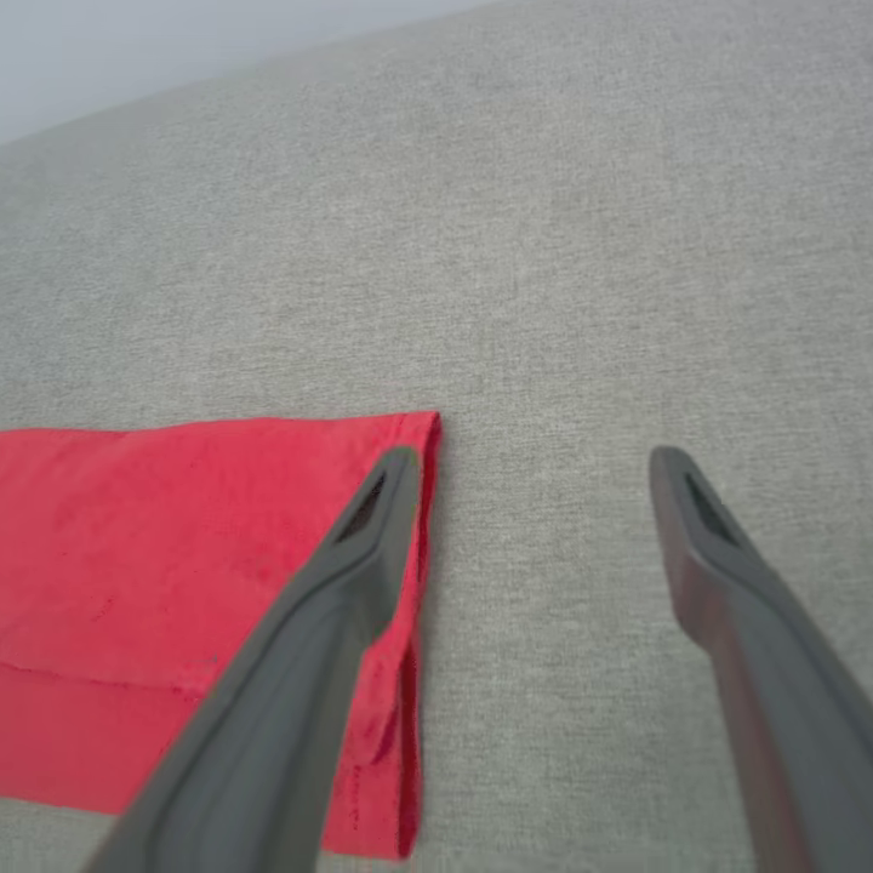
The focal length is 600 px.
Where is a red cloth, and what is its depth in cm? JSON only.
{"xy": [39, 571], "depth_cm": 23.9}
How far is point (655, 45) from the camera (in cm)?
29.4
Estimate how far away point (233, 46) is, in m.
0.54
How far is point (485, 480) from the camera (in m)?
0.21
